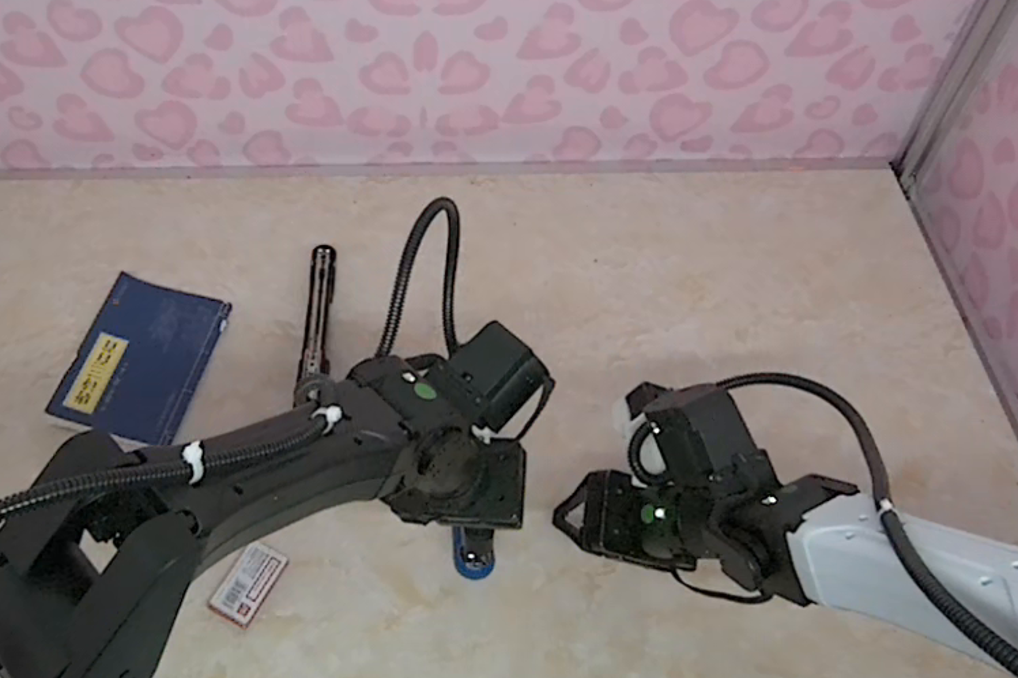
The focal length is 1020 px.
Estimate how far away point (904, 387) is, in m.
1.040
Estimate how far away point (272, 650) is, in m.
0.873
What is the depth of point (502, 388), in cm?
71.8
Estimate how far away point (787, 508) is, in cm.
66.3
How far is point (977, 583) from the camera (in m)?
0.522
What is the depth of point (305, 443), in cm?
57.3
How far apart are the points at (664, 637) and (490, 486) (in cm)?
23.5
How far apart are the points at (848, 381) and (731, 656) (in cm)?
33.6
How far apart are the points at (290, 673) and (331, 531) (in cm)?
13.0
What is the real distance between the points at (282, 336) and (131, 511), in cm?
56.6
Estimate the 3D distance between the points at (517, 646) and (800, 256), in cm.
57.2
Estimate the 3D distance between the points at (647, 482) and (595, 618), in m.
0.162
